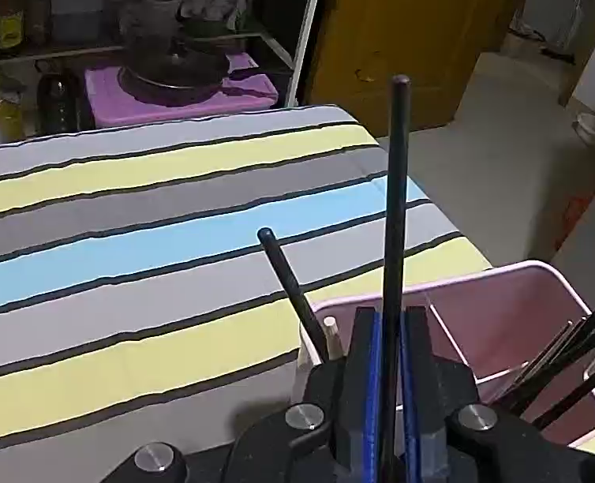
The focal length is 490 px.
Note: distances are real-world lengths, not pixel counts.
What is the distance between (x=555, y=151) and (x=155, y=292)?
230.0 centimetres

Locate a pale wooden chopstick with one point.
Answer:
[331, 337]

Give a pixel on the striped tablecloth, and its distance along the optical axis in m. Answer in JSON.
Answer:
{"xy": [5, 275], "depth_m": 0.337}

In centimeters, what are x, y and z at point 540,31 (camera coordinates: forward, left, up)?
(311.3, -182.2, 161.1)

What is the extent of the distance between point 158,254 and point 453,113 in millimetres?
1953

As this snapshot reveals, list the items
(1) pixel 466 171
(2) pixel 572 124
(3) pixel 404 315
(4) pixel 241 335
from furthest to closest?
(2) pixel 572 124 > (1) pixel 466 171 > (4) pixel 241 335 > (3) pixel 404 315

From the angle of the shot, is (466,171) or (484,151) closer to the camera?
(466,171)

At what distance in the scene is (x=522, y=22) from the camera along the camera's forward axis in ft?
9.906

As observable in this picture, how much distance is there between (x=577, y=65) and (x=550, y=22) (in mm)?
881

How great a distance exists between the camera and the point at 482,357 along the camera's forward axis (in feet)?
0.907

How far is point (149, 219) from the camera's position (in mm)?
411

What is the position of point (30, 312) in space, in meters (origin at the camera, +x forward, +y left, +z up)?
(0.321, 0.202, -0.056)

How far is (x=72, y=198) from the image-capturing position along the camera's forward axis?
409 mm

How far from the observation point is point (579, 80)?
99.38 inches

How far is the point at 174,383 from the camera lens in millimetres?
309

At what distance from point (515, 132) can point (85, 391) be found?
2.357 m

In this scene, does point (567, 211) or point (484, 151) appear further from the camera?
point (484, 151)

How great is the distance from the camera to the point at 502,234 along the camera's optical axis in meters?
1.602

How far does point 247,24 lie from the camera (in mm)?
1489
